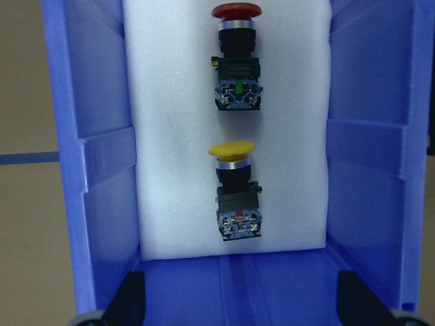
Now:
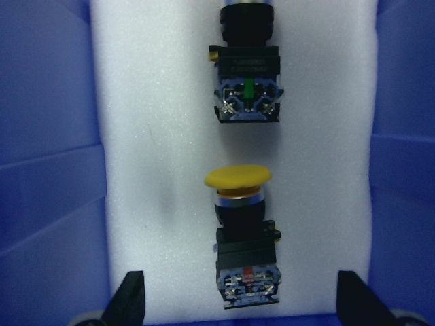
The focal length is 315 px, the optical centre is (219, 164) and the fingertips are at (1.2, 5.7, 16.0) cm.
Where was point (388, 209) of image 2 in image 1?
[339, 172]
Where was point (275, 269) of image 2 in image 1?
[258, 213]
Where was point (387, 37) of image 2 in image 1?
[337, 49]
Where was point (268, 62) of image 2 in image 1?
[252, 69]
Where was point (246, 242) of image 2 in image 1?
[238, 193]
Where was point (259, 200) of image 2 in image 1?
[246, 164]
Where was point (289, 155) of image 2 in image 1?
[268, 133]
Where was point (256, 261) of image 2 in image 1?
[245, 207]
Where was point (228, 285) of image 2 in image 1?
[226, 224]
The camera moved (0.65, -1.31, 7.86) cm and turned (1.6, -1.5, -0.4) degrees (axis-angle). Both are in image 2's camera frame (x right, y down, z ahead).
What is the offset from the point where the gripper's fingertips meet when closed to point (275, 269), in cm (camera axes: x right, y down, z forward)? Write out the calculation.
Same point in image 1: (258, 213)
Lens distortion: small
Without the rotation = (258, 213) rotated by (-1.6, 1.5, 0.4) degrees = (266, 223)
Parallax in y = 223 - 269 = -46 px
Pixels from centre = 223 - 164 = 59 px
Depth = (focal length * move down - pixels from centre * move ahead) / parallax = (315 * (-1.31) - 59 * 7.86) / (-46) = (-412.65 - 463.74) / (-46) = -876.39 / (-46) = 19.1 cm
Right of the camera = (x - centre x) * depth / focal length = (275 - 219) * 19.1 / 315 = 3.4 cm
Down from the camera = (y - centre y) * depth / focal length = (269 - 164) * 19.1 / 315 = 6.4 cm
From the fingertips = (right, down, depth) - fingertips = (3.4, 6.4, 19.1) - (1.2, 5.7, 16.0) = (2.2, 0.7, 3.1) cm
Between the fingers? no
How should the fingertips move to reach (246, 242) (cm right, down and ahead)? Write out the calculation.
Same point in image 1: (238, 193)
Lens distortion: small
Without the rotation = (238, 193) rotated by (-1.6, 1.5, 0.4) degrees = (246, 202)
Parallax in y = 202 - 242 = -40 px
Pixels from centre = 202 - 164 = 38 px
Depth = (focal length * move down - pixels from centre * move ahead) / parallax = (315 * (-1.31) - 38 * 7.86) / (-40) = (-412.65 - 298.68) / (-40) = -711.33 / (-40) = 17.8 cm
Right of the camera = (x - centre x) * depth / focal length = (246 - 219) * 17.8 / 315 = 1.5 cm
Down from the camera = (y - centre y) * depth / focal length = (242 - 164) * 17.8 / 315 = 4.4 cm
From the fingertips = (right, down, depth) - fingertips = (1.5, 4.4, 17.8) - (1.2, 5.7, 16.0) = (0.3, -1.3, 1.8) cm
Between the fingers? no
